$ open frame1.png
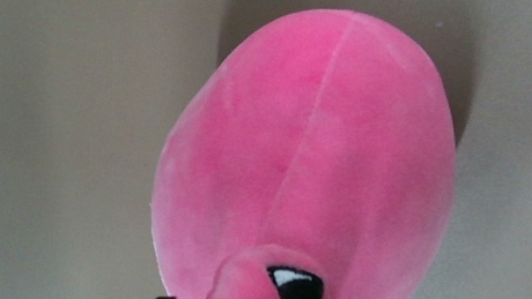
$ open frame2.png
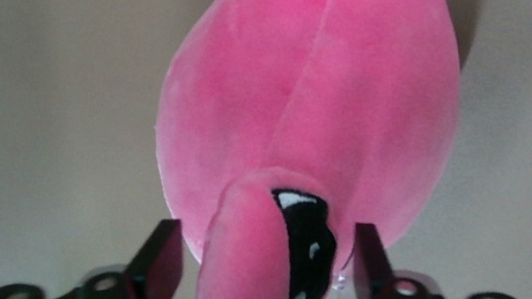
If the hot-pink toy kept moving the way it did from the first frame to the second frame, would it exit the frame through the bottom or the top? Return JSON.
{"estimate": "the top"}
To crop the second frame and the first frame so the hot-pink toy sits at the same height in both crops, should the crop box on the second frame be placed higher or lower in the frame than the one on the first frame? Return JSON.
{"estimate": "higher"}
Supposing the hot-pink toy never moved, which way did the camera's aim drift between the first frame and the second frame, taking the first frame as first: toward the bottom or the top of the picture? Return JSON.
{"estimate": "the bottom"}
